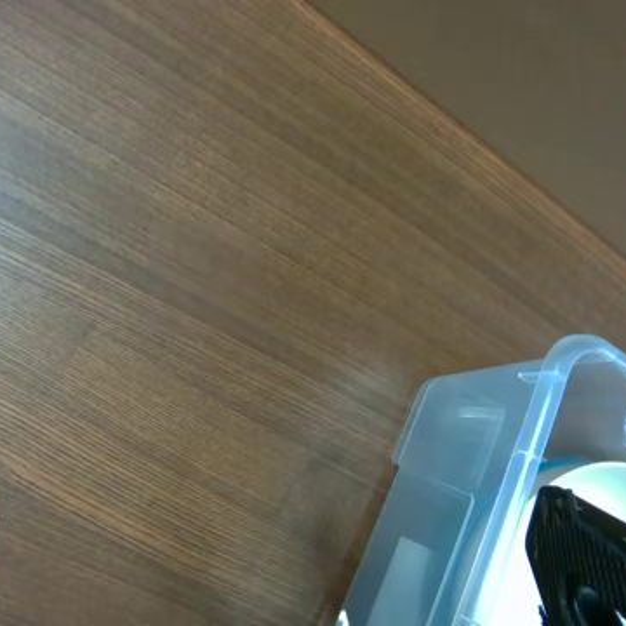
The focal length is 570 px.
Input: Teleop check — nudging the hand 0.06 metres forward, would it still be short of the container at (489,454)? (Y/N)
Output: Y.
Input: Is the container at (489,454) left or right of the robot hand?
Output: Right.
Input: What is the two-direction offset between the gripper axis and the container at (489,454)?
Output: Right: 0.118 metres, then down: 0.122 metres.
